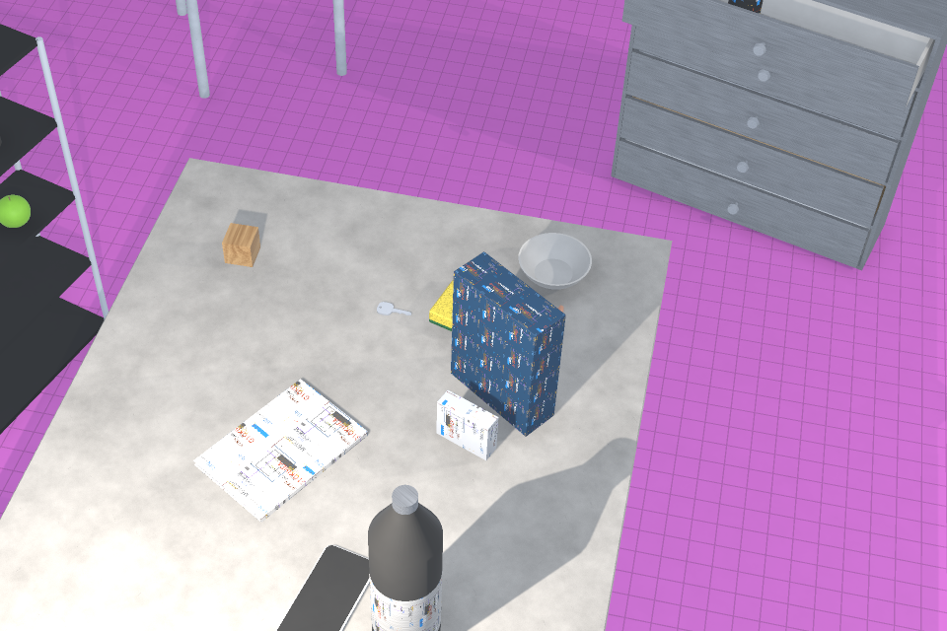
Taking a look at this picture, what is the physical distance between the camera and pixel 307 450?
6.587 feet

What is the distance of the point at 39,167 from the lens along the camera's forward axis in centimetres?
363.5

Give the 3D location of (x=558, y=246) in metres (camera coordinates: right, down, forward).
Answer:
(0.137, -0.110, 2.282)

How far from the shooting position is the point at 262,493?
195.6 cm

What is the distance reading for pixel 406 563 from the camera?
1628 mm

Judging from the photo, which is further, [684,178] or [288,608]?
[684,178]

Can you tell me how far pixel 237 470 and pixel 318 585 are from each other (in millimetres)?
219

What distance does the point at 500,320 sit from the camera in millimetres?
1930

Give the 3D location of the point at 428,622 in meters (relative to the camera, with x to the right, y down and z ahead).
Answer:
(-0.055, 0.378, 1.745)

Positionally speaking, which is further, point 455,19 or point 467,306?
point 455,19

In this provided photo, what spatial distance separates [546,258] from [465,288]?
13.87 inches

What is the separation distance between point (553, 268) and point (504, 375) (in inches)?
12.72

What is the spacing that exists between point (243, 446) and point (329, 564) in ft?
0.765

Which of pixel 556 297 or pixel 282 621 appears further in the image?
pixel 556 297

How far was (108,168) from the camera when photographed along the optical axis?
364.1 centimetres

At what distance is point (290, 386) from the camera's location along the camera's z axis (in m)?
2.083

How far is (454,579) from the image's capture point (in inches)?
74.30

